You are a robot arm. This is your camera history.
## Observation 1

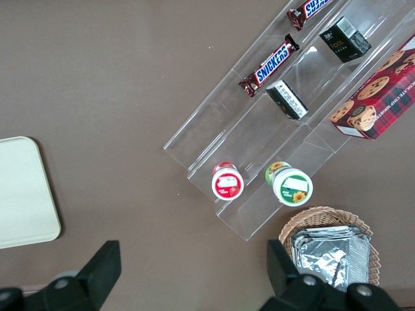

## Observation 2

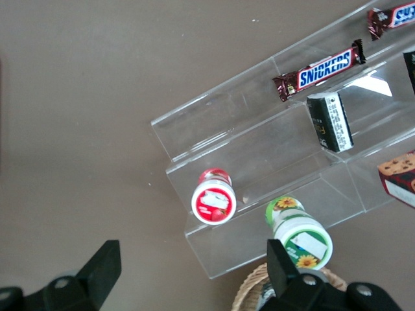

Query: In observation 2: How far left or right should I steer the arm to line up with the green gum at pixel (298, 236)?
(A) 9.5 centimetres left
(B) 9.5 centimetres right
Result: B
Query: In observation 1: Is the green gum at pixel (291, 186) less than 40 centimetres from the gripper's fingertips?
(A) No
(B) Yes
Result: B
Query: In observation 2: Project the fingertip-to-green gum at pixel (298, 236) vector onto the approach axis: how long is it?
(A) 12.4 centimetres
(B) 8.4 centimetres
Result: B
